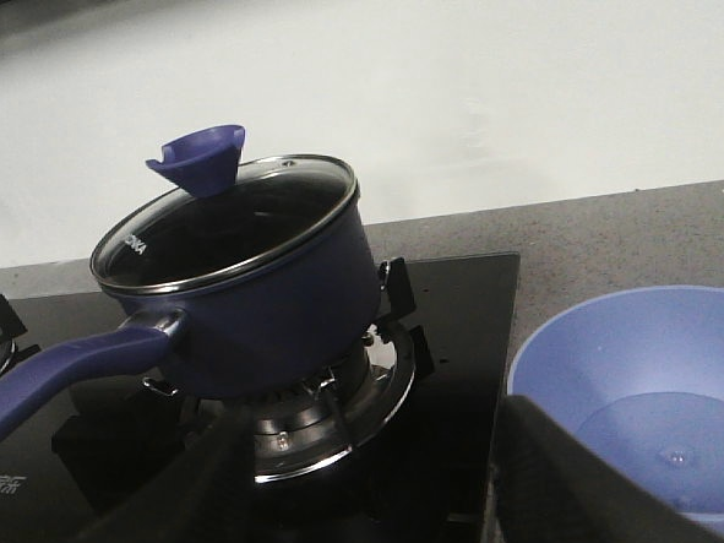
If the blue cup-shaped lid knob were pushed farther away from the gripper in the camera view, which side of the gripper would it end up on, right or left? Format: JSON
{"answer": "left"}
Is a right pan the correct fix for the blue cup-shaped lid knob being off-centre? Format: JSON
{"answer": "no"}
